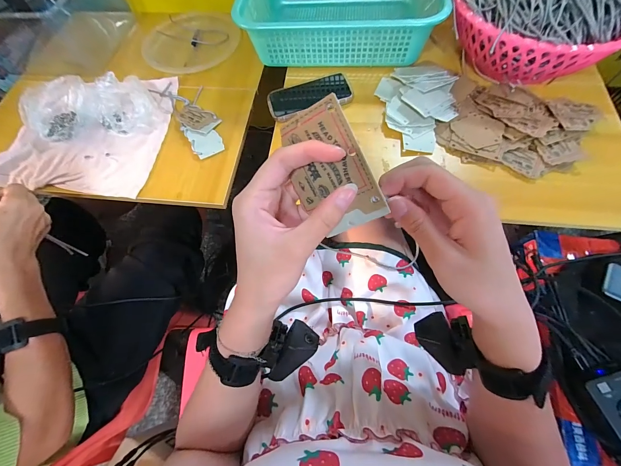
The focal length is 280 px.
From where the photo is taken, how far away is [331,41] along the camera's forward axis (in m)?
0.522

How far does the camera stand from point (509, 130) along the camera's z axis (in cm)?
47.3

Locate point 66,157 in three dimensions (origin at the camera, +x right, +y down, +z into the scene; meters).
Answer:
(-0.496, -0.154, 0.566)

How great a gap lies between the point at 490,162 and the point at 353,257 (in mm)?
272

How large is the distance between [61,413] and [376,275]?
455mm

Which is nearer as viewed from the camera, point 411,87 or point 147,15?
point 411,87

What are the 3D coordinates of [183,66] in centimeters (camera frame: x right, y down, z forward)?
(-30.6, -40.0, 66.9)

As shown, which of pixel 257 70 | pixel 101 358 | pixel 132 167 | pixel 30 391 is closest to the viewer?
pixel 30 391

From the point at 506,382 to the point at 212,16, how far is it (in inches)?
37.32

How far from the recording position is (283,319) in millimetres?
441

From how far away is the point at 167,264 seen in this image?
1.921ft

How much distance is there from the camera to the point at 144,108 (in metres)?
0.575

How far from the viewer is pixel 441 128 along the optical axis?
0.496 meters

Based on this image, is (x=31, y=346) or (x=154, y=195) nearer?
(x=31, y=346)

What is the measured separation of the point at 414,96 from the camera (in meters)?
0.488

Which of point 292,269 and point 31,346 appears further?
point 31,346

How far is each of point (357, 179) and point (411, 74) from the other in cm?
44.1

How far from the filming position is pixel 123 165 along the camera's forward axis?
21.64 inches

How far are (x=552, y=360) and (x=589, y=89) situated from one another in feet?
1.741

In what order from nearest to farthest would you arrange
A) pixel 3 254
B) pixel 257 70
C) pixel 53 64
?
pixel 3 254, pixel 257 70, pixel 53 64

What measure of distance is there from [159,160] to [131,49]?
41.0 cm

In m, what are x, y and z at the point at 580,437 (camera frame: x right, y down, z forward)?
(0.340, 0.258, 0.352)

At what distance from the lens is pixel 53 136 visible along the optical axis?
58.1 cm
